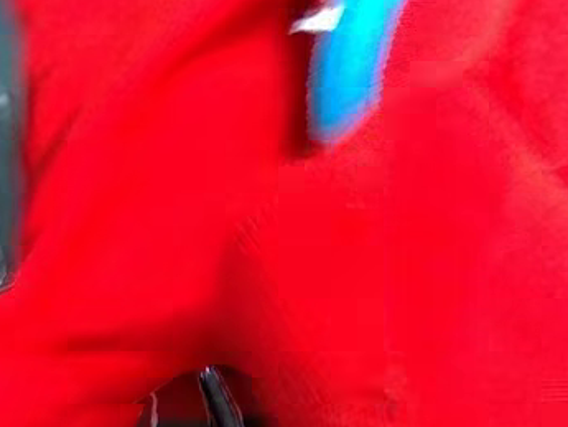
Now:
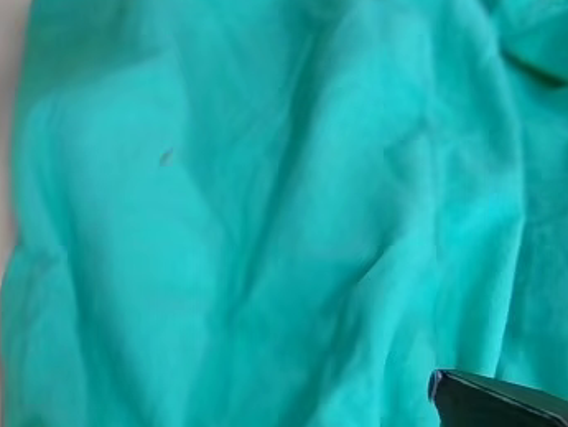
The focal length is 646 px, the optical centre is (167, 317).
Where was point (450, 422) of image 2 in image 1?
on the gripper
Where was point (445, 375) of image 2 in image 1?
on the gripper
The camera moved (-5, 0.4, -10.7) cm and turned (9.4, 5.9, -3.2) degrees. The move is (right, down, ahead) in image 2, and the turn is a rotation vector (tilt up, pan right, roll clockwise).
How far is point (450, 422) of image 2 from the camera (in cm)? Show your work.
In image 1: it moves with the camera, so can't triangulate
Depth ≈ 9.9 cm
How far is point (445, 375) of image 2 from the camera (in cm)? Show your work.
In image 1: it moves with the camera, so can't triangulate
Depth ≈ 10.0 cm
